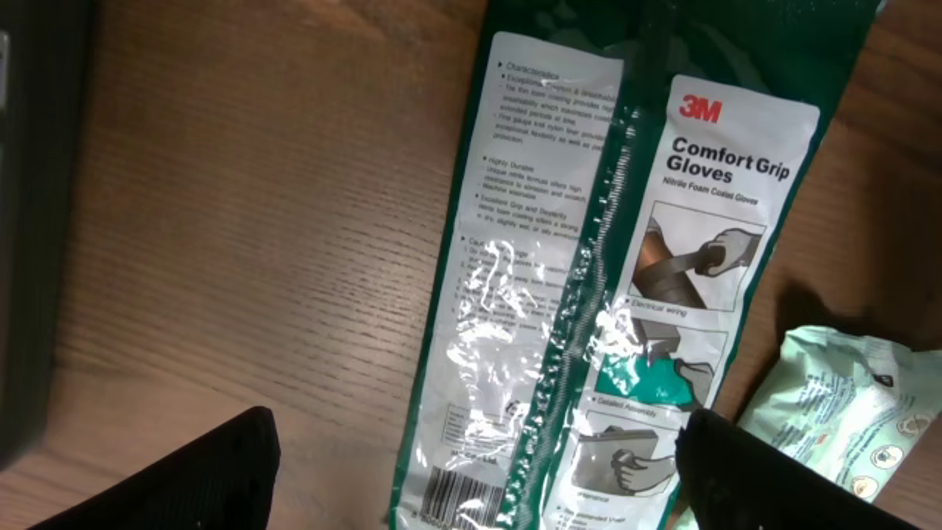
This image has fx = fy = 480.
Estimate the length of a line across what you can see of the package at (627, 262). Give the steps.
Real size ≈ 13.0 cm
Endpoints: (445, 227), (754, 287)
Apparent size = √((754 - 445)² + (287 - 227)²) = 315 px
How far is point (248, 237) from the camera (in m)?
0.213
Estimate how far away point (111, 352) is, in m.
0.233
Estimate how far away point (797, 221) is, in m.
0.201
